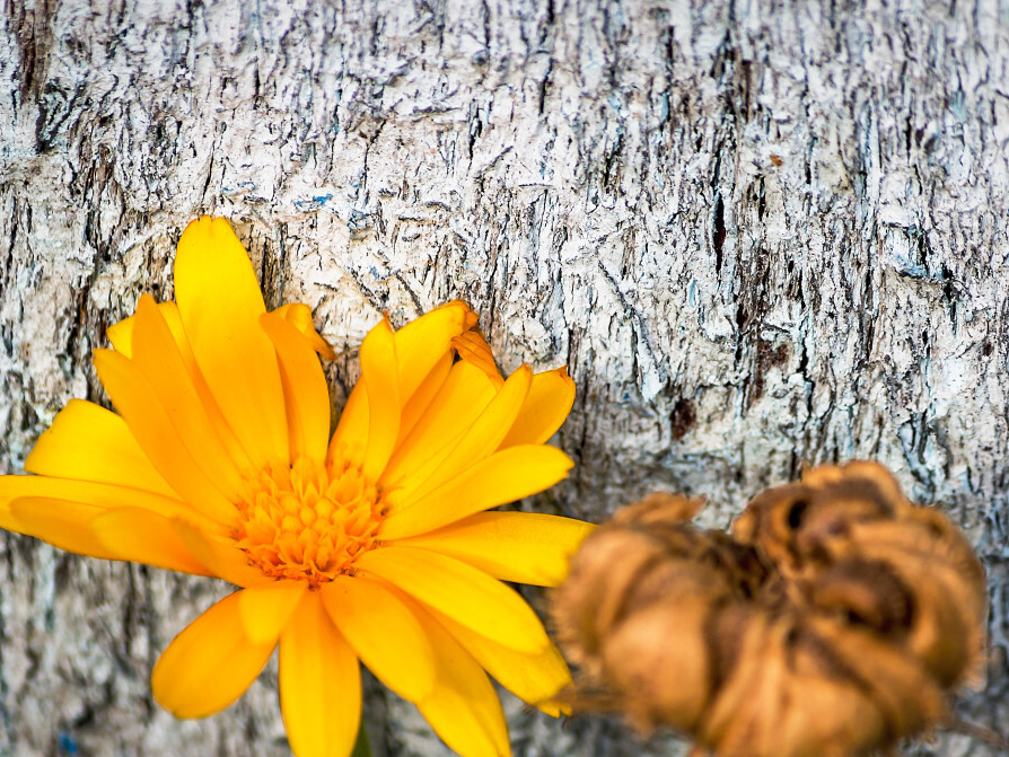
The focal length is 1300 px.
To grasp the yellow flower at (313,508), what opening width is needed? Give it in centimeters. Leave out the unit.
4.6

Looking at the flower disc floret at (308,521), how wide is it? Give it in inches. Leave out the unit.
0.5

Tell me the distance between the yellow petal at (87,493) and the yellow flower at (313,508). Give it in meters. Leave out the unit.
0.018

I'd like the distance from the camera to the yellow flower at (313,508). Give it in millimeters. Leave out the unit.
109

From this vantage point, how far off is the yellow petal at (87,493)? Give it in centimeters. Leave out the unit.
10.3

